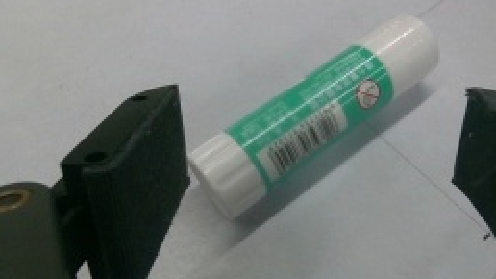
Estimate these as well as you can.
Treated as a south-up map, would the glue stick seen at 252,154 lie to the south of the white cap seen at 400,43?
no
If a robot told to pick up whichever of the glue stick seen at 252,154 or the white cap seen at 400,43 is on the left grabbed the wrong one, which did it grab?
the white cap
